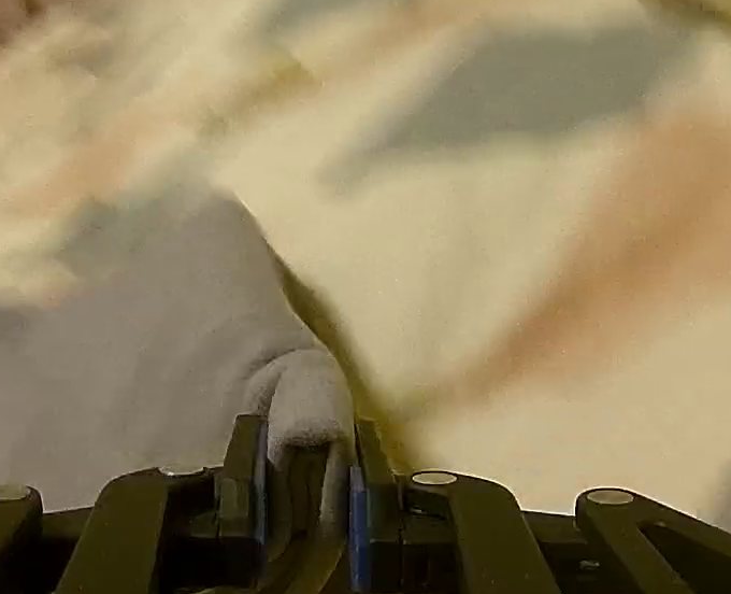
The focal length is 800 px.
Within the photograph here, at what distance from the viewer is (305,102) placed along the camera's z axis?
1.456 ft

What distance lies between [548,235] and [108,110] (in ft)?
1.54

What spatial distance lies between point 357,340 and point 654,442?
12.3 cm

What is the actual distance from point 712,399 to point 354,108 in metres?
0.28

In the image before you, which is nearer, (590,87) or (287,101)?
(590,87)

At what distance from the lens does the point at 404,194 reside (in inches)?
12.12

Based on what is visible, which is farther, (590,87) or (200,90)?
(200,90)

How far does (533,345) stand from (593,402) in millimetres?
47

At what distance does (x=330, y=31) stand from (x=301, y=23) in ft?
0.11

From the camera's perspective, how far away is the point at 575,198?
0.898ft

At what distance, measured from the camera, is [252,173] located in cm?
39.6

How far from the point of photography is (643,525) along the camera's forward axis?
87 mm

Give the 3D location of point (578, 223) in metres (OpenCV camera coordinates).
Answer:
(0.072, -0.024, 0.265)

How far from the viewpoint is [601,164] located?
28.0cm

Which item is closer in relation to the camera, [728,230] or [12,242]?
[728,230]

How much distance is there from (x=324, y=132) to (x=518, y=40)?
10.7cm

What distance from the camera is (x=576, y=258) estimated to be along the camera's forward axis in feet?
0.84

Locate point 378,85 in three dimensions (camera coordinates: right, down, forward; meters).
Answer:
(0.007, -0.108, 0.405)

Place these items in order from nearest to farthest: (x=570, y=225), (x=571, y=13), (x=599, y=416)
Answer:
(x=599, y=416)
(x=570, y=225)
(x=571, y=13)

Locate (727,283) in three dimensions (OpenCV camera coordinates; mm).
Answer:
(98, -3, 204)

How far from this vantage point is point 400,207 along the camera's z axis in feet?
1.00

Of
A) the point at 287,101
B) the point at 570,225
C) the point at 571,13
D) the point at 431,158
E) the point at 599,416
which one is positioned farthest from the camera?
the point at 287,101

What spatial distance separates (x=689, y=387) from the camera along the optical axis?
0.17 metres
